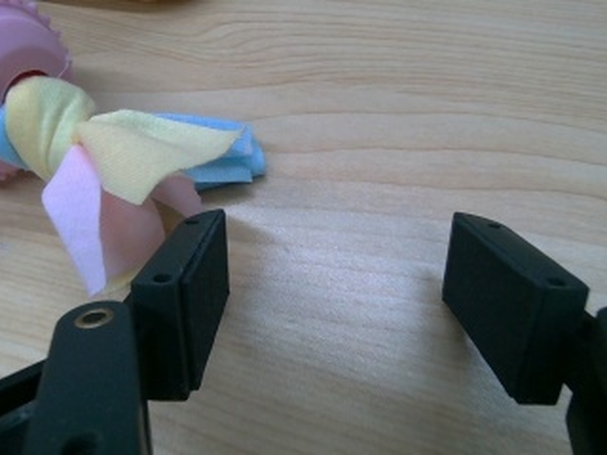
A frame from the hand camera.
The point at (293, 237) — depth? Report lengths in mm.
~117 millimetres
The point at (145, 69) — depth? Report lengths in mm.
~155 millimetres
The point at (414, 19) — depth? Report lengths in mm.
~163 millimetres
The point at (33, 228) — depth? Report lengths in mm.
~122 millimetres
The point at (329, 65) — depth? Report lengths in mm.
~152 millimetres
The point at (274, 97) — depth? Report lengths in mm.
~144 millimetres
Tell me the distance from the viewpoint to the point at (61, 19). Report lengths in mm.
~172 millimetres
